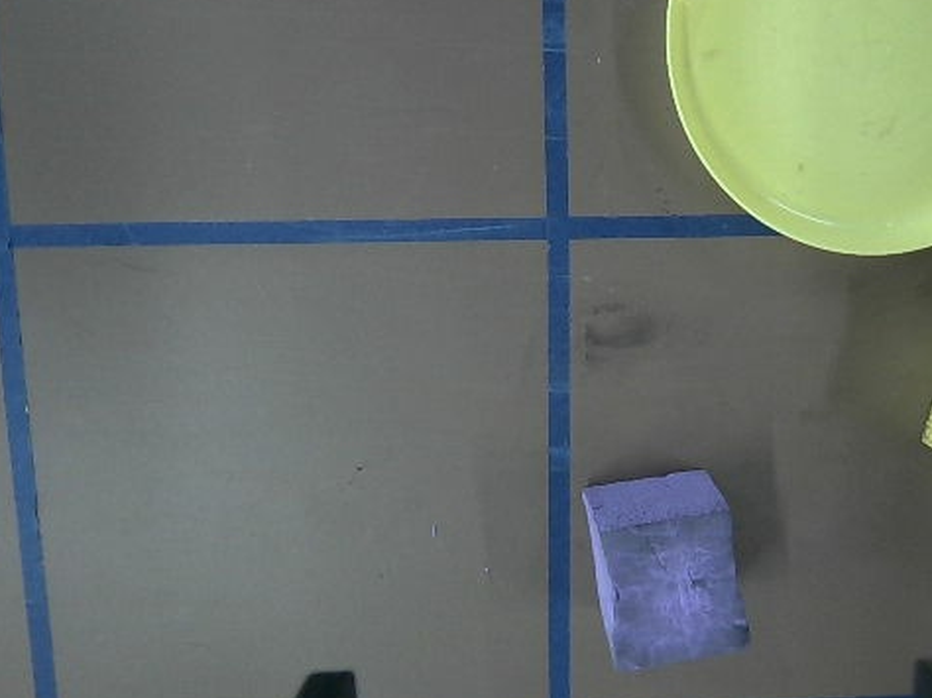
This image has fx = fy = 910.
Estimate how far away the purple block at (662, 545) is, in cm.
39.7
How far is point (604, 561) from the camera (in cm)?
37.4
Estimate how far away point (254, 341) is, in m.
0.405
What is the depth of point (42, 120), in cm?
38.5
